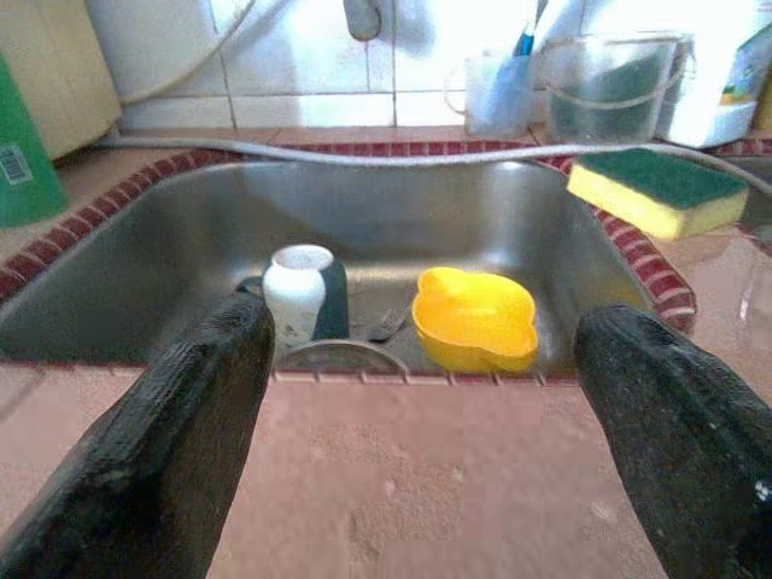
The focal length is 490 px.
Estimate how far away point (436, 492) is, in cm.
17.0
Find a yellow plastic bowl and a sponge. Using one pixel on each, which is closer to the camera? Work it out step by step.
Yellow plastic bowl: pixel (473, 319), depth ≈ 43.5 cm
Sponge: pixel (671, 198), depth ≈ 31.3 cm
Compare the depths: 31.3 < 43.5
Closer: sponge
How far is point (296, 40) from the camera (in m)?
0.52
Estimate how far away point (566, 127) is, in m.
0.45
